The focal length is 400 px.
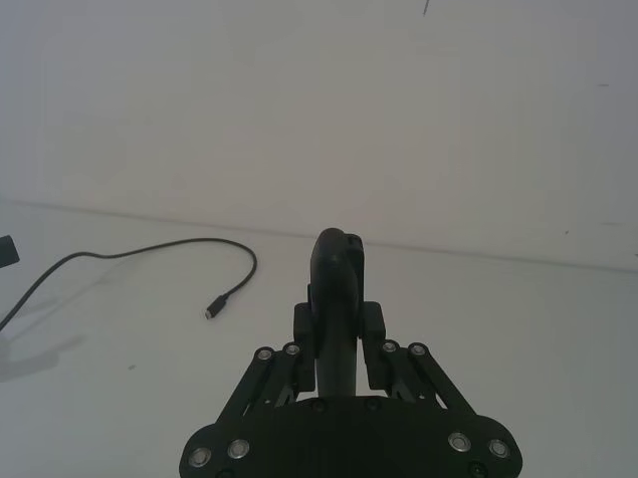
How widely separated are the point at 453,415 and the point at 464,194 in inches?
19.26

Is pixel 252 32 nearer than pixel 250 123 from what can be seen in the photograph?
Yes

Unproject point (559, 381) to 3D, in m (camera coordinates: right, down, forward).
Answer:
(0.238, 0.141, 0.386)

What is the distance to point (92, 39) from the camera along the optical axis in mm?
562

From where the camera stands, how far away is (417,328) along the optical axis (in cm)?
44.1

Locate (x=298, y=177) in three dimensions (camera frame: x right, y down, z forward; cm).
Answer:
(-3.0, -9.3, 59.5)

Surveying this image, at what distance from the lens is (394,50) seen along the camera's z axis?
48.7 centimetres

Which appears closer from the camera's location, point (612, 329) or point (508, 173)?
point (612, 329)

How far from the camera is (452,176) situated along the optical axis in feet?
1.790

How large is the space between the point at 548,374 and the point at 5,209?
2.738 feet

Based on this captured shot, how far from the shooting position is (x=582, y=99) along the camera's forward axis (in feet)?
1.541

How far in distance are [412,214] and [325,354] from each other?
453 mm

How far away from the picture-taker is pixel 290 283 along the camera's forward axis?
50.8cm

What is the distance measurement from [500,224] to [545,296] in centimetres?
11.8

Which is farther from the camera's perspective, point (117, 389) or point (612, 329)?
point (612, 329)

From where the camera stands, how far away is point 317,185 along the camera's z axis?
59.4 centimetres

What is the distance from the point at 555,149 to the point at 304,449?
534 millimetres

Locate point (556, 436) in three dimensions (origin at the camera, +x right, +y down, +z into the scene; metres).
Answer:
(0.205, 0.171, 0.336)

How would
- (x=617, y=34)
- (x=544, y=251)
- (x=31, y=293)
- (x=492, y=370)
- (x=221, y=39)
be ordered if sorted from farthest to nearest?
(x=544, y=251) > (x=221, y=39) > (x=31, y=293) > (x=617, y=34) > (x=492, y=370)

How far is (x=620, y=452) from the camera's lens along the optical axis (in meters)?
0.327

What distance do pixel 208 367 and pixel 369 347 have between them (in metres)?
0.283

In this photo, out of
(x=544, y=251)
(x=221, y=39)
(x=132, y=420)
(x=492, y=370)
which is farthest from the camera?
(x=544, y=251)

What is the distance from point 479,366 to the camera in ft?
1.311
